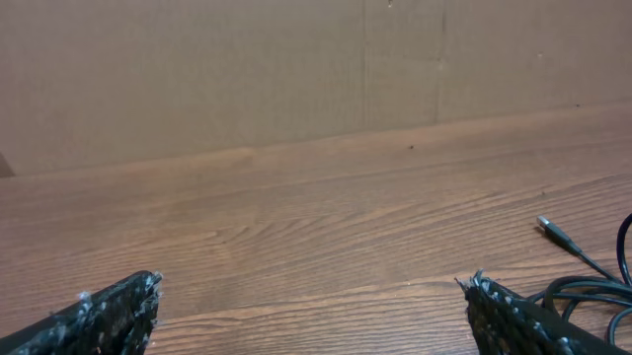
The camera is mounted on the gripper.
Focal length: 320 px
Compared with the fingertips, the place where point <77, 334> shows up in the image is lower.
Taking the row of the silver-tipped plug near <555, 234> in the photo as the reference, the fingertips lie below it.
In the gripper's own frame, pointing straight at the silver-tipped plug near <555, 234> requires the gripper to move down.
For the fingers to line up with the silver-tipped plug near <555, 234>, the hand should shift 24.8 cm right.
